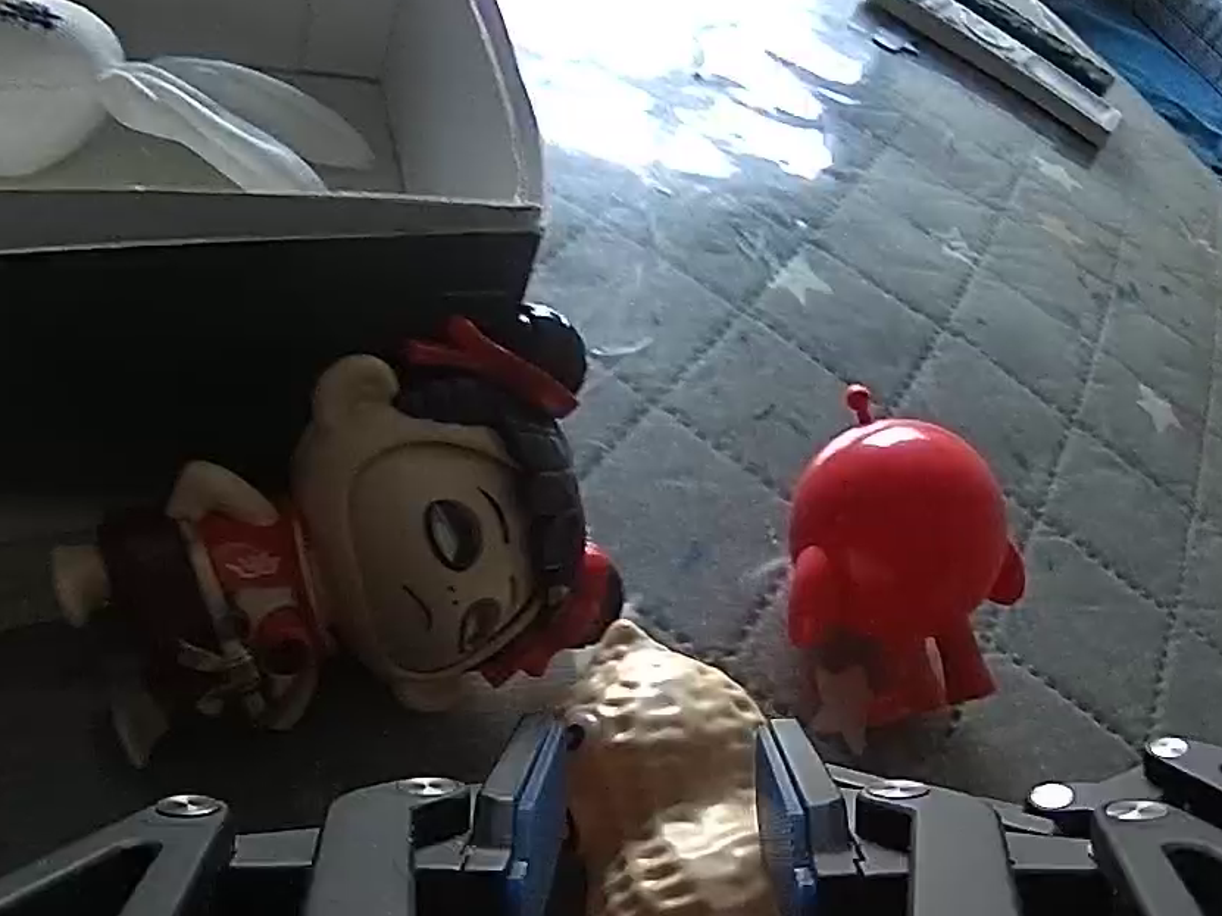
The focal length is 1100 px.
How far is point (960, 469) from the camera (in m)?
0.226
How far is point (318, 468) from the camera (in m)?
0.170
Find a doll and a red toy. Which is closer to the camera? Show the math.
Doll: pixel (390, 534), depth ≈ 16.7 cm
Red toy: pixel (896, 562), depth ≈ 22.1 cm
Depths: 16.7 < 22.1
Closer to the camera: doll
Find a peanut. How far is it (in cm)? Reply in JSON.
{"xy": [677, 841], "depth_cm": 15.1}
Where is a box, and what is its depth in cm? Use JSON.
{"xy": [493, 65], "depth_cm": 22.9}
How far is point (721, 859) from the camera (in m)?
0.148
